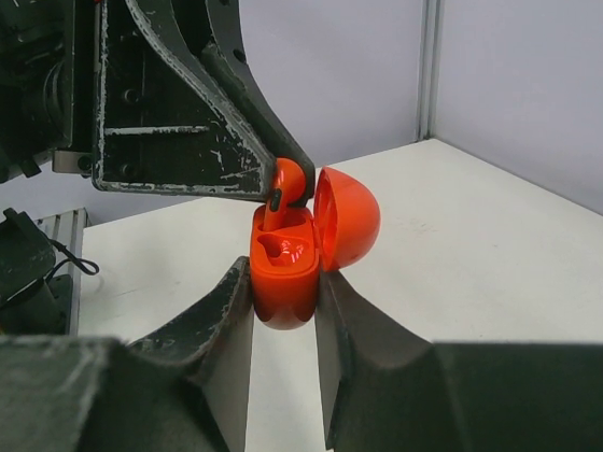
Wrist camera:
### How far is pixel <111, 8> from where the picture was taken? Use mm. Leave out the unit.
160

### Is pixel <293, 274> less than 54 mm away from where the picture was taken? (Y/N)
N

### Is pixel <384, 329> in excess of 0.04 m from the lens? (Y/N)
Y

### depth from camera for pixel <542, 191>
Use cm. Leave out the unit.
67.4

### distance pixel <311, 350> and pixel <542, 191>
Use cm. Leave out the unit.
48.1

